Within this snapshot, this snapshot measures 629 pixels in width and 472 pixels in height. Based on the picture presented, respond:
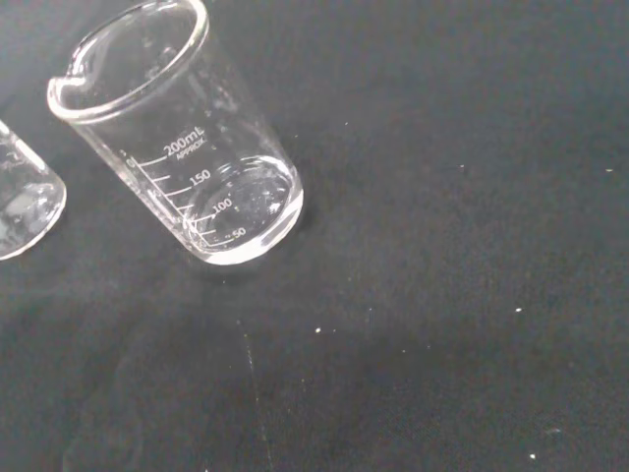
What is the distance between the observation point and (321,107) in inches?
12.53

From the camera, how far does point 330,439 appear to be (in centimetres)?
20.4

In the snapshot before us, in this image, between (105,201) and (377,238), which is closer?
(377,238)

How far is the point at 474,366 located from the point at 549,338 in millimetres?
26

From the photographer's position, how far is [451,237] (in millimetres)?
237

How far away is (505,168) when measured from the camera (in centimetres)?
24.8

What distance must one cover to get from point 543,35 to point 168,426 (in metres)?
0.243

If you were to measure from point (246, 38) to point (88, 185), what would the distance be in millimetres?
138

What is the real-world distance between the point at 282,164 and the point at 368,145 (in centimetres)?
5.0

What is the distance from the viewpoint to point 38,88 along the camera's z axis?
46.1 cm

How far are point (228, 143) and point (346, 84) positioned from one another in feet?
0.375

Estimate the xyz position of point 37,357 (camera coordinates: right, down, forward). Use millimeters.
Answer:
(-130, 56, 281)

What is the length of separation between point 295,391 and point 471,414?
0.063m

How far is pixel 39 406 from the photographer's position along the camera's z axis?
0.859 feet

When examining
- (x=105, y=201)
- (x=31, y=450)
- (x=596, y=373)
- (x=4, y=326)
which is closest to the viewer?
(x=596, y=373)

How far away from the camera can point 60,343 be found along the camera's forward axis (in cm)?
28.1

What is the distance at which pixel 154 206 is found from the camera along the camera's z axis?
0.815ft

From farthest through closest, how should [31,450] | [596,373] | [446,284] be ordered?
[31,450] → [446,284] → [596,373]

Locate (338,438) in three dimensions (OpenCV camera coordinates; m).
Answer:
(0.007, 0.068, 0.203)

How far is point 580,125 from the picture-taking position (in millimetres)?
248

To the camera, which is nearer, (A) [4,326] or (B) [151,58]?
(B) [151,58]

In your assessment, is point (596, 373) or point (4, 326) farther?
point (4, 326)

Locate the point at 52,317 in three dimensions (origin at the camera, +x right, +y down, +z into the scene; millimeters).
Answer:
(-129, 39, 294)
